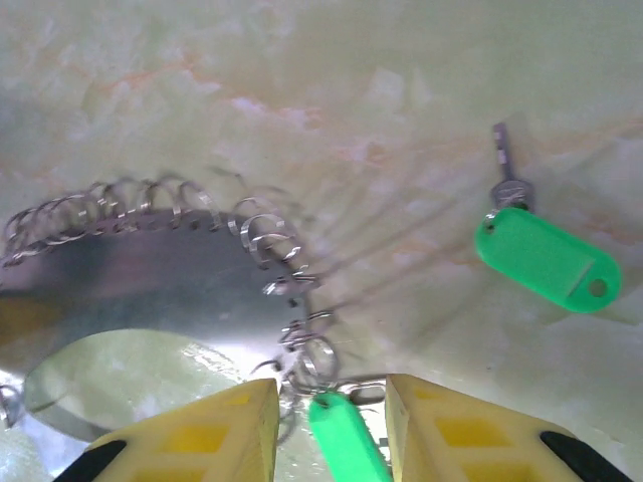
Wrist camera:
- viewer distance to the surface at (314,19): 16.0 centimeters
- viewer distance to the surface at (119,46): 18.6 centimeters
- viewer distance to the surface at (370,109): 15.2 centimeters
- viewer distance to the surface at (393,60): 15.0 centimeters
